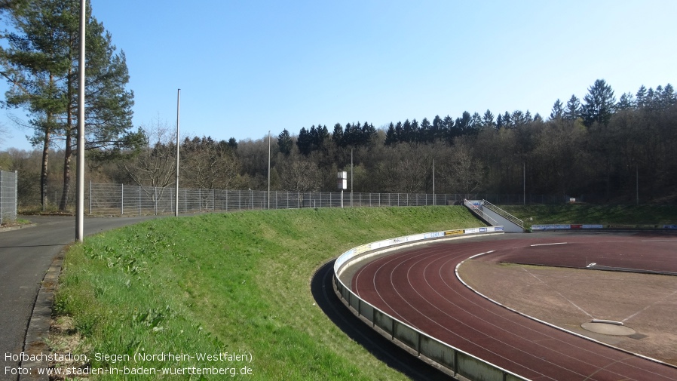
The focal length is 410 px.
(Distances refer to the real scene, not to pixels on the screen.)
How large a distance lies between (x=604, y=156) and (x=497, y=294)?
229 ft

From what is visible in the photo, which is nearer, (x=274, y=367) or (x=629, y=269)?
(x=274, y=367)

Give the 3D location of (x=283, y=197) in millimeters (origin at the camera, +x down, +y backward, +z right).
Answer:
(776, -46906, -6336)

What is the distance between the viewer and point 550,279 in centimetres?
2816

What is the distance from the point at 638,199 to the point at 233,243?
7383 centimetres

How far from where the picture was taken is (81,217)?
1296 centimetres

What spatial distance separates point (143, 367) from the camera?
204 inches

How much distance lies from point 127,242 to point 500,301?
18351mm

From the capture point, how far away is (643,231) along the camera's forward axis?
57344 millimetres

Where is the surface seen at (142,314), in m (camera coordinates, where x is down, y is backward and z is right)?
(2.13, -7.02, -3.35)

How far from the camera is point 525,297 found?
23.0 metres

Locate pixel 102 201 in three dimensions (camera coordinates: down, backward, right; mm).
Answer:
(828, -30047, -17311)

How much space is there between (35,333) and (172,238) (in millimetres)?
14571

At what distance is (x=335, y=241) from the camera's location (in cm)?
3772

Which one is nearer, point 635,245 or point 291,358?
point 291,358

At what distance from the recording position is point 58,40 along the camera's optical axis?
86.5 ft

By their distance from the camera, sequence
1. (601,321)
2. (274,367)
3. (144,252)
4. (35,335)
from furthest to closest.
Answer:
(601,321)
(144,252)
(274,367)
(35,335)

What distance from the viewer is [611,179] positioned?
78750 mm

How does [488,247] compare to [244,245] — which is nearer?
[244,245]

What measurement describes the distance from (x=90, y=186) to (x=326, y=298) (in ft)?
63.6

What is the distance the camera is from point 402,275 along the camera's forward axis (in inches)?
1096

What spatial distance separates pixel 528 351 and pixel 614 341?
4070mm

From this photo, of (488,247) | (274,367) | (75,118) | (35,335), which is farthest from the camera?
(488,247)
